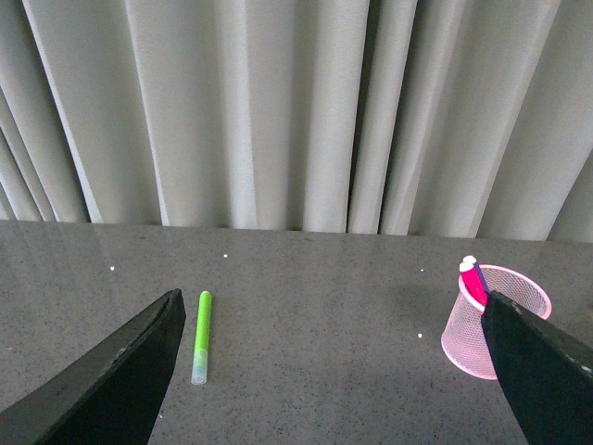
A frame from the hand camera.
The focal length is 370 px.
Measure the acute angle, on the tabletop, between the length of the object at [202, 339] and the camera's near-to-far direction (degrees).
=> 10°.
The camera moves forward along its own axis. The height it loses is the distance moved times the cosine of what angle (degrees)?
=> 60°.
